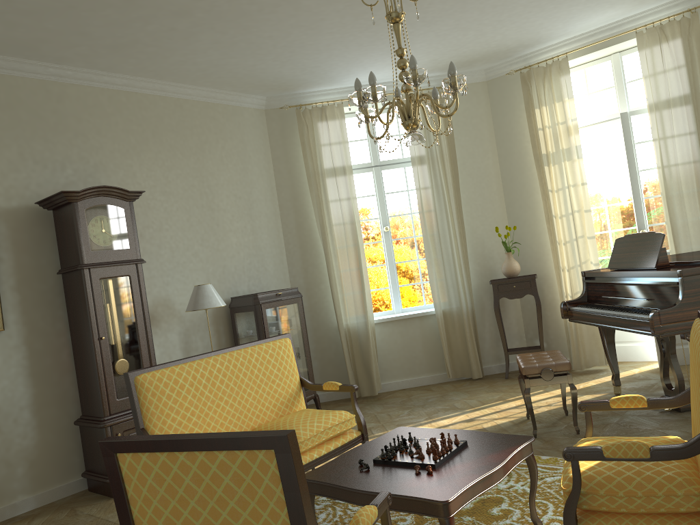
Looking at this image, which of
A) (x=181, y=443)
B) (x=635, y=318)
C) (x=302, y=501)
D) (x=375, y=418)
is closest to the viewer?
(x=302, y=501)

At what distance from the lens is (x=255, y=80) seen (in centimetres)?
637

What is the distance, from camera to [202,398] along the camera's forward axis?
378cm

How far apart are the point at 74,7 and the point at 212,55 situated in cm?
143

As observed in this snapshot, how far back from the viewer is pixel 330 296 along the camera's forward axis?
7.13 meters

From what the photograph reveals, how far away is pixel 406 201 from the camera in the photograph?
753cm

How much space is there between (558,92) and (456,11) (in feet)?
6.06

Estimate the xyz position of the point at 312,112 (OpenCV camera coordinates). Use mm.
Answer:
(-430, -1732, 6999)

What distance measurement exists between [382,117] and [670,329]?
4.48 meters

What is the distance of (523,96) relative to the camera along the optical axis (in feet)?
22.5

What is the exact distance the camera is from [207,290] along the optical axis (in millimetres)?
5565

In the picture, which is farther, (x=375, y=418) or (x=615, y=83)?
(x=615, y=83)

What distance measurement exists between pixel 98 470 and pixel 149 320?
124 centimetres

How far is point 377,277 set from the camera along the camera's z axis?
749cm

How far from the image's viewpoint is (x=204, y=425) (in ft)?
12.3

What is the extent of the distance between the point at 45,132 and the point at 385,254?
3945mm

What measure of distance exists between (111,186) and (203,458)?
3763mm

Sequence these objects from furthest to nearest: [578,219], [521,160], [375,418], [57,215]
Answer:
[521,160], [578,219], [375,418], [57,215]

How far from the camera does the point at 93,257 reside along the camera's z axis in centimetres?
485

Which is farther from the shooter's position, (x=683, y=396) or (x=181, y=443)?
(x=683, y=396)

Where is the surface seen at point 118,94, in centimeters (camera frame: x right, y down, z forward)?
(-219, -159, 573)

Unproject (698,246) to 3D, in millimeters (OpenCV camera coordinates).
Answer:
(3377, -155, 5866)

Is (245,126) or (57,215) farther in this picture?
(245,126)
